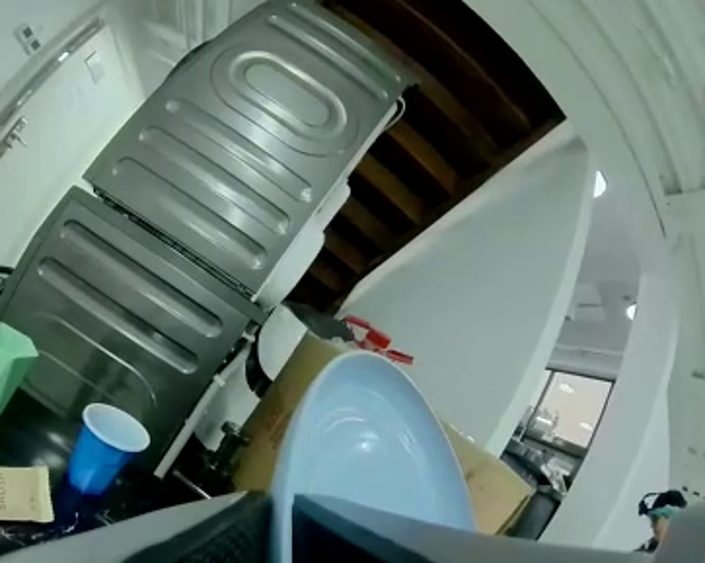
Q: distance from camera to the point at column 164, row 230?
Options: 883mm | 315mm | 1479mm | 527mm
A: 527mm
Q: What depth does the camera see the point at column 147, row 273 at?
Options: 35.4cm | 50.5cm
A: 50.5cm
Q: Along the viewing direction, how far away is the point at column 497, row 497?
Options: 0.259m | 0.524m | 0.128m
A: 0.524m
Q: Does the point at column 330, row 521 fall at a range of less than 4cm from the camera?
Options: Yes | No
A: No
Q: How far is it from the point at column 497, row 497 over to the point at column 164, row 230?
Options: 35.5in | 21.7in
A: 35.5in
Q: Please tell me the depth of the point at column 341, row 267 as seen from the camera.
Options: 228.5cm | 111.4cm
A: 228.5cm
